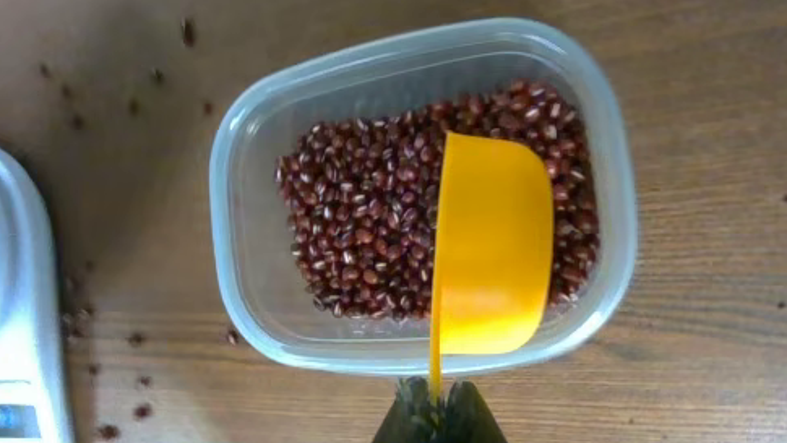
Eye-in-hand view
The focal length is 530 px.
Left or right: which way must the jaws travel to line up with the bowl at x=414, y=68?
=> left
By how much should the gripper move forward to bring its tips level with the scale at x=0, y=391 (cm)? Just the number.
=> 18.6
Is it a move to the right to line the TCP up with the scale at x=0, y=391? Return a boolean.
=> False
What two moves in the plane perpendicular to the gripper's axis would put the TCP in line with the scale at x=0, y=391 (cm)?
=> 29.1 left / 17.5 down
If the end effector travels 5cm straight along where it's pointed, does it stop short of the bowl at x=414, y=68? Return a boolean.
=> True
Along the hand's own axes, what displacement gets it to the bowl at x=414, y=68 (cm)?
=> 1.3 left / 3.8 up / 13.1 forward
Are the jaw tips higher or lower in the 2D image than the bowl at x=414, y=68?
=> Lower
